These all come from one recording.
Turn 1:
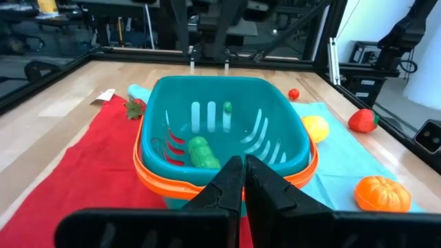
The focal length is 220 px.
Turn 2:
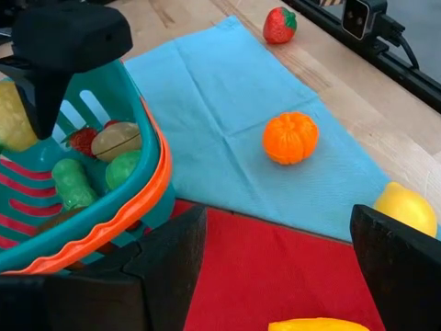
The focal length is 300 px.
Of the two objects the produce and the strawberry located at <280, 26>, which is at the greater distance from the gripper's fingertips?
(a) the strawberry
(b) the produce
(a)
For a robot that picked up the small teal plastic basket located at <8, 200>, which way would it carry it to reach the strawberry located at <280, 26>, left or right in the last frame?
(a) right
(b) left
(a)
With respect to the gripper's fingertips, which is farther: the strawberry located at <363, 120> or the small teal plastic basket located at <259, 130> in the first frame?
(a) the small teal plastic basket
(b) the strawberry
(b)
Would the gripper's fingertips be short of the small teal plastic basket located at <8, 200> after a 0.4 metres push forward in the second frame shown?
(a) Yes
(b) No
(b)
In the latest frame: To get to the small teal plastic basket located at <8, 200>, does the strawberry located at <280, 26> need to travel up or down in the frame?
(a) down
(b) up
(a)
